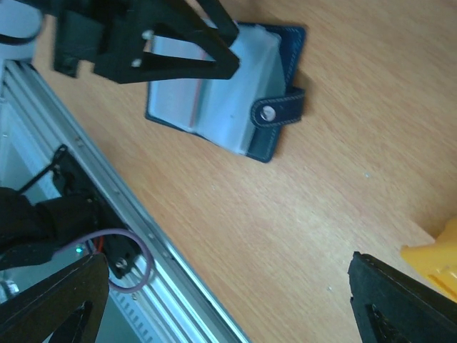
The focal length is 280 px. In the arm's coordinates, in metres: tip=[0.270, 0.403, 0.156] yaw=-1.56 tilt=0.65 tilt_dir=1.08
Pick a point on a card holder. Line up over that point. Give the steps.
Card holder: pixel (273, 112)
Going straight down, the gripper lands at: (333, 190)
Gap right in the image ≈ -0.035 m
Gap up in the image ≈ 0.056 m
Image right, in the arm's axes = (cos(yaw), sin(yaw)) = (cos(-1.56), sin(-1.56)) = (0.011, -1.000)
Image up, in the arm's axes = (-sin(yaw), cos(yaw)) = (1.000, 0.011)
Move = gap right × image right + gap up × image up = -0.035 × (0.011, -1.000) + 0.056 × (1.000, 0.011) = (0.056, 0.036) m
Goal = tip + move = (0.270, 0.403) + (0.056, 0.036) = (0.326, 0.439) m
Length of the move = √(0.056² + 0.036²) = 0.067 m
Already lined up (within 0.02 m)? 0.067 ≥ 0.02, so no
